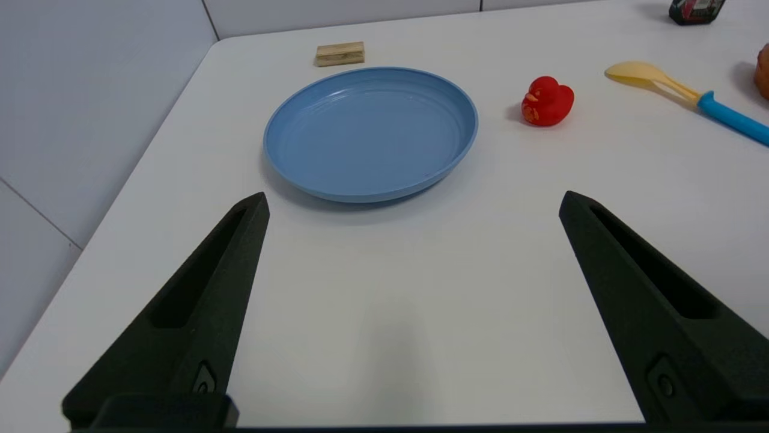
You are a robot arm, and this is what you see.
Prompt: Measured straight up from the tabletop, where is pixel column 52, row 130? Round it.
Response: Roughly 8 cm

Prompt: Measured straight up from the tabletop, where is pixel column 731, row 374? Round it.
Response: Roughly 16 cm

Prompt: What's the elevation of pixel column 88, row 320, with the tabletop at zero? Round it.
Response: Roughly 0 cm

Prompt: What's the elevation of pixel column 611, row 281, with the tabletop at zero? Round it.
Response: Roughly 15 cm

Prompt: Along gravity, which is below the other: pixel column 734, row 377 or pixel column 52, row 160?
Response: Pixel column 52, row 160

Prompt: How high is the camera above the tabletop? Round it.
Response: Roughly 23 cm

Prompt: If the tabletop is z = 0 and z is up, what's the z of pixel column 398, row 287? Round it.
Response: Roughly 0 cm

